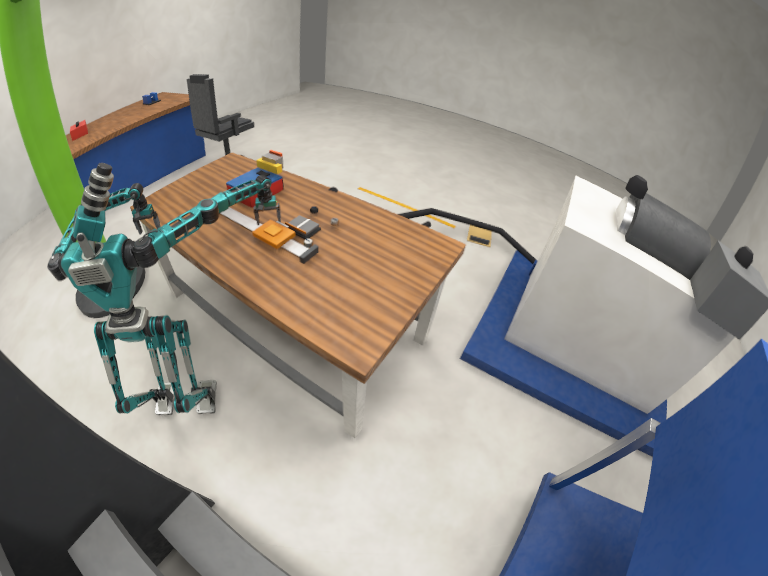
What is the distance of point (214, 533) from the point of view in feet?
3.038

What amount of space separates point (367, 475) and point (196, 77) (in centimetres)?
373.9

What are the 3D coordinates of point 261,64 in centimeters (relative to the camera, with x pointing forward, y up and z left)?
(506.7, 417.3, 228.7)

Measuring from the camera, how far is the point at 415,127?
498.0cm

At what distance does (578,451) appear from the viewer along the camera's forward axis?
1625 mm

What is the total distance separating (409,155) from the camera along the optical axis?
4.127 meters

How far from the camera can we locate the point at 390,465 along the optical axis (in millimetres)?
1560

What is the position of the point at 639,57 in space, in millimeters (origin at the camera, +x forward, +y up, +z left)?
(3388, 3679, -4078)

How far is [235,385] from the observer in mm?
1779

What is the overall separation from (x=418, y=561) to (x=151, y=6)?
21.191 ft

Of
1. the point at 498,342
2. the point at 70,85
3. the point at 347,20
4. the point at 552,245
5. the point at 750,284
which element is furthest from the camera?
the point at 347,20

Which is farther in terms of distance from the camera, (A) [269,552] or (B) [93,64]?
(B) [93,64]

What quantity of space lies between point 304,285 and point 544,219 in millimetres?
3014

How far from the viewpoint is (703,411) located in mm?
573

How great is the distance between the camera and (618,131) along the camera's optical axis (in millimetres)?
4373

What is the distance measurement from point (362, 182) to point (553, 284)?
2.440 meters

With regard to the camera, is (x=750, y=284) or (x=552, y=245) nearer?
(x=750, y=284)

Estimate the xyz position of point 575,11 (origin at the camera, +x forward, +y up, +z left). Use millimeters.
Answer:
(3520, 4458, -3088)

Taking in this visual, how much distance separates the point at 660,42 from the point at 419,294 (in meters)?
5.956

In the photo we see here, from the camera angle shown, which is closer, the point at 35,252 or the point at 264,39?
the point at 35,252

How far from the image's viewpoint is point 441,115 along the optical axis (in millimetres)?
5667

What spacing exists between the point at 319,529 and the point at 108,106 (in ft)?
17.874

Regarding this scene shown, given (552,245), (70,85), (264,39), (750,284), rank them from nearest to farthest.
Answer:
(750,284), (552,245), (70,85), (264,39)
